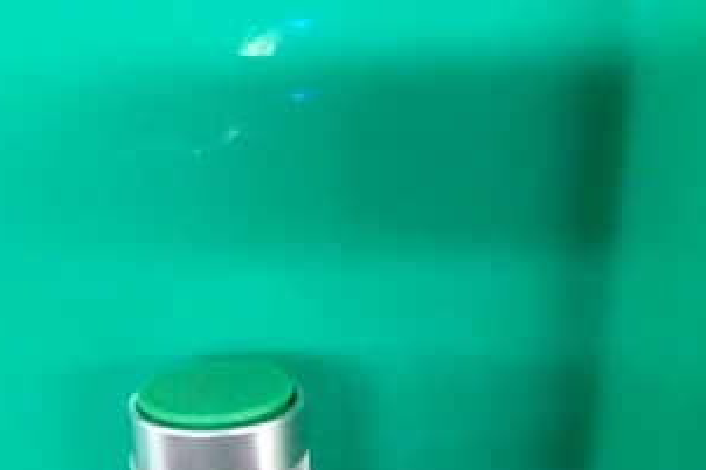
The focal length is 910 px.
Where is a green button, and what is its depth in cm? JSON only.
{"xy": [209, 394], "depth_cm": 14.0}
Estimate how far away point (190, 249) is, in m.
0.15
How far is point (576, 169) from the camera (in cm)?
14.5
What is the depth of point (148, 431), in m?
0.13
